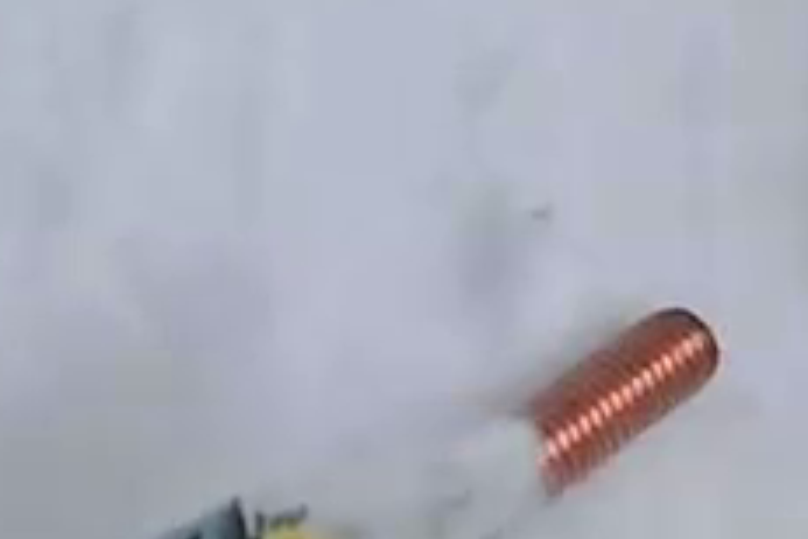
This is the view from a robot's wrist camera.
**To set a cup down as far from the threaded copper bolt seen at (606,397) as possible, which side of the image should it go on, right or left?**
left

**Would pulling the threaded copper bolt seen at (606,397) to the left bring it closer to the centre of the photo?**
yes

